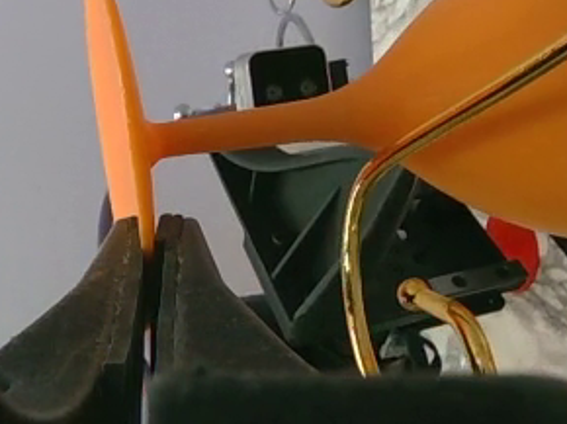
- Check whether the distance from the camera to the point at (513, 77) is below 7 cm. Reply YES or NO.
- NO
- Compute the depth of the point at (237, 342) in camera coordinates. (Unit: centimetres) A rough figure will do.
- approx. 9 cm
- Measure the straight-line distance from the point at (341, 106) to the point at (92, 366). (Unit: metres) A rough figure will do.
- approx. 0.10 m
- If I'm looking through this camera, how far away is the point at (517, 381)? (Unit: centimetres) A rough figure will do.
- approx. 3 cm
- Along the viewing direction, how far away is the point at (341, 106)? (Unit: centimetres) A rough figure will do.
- approx. 16 cm
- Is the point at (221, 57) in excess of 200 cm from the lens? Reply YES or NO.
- NO
